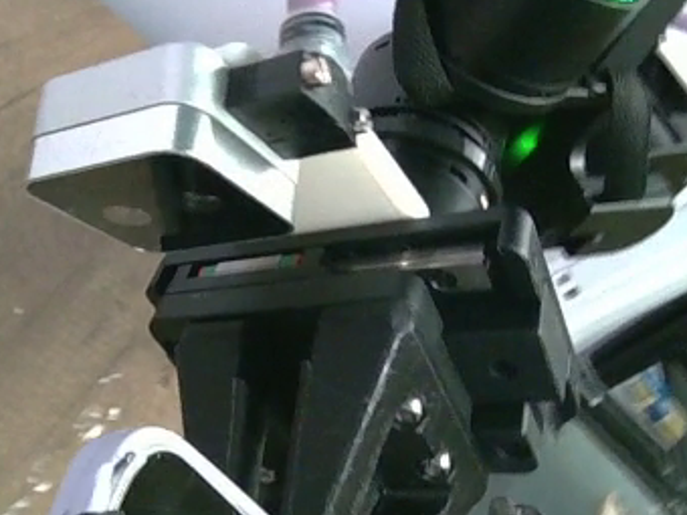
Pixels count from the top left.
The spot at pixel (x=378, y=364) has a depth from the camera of 15.9cm.
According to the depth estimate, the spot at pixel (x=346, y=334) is 16.5cm from the camera.
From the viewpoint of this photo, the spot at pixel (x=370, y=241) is 18.1cm away.
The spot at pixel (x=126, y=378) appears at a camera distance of 49.1cm.
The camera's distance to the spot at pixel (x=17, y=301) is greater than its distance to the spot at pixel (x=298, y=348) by 27.8cm.
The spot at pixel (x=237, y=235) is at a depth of 16.5cm.
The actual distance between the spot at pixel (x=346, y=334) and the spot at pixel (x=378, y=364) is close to 1.0cm.
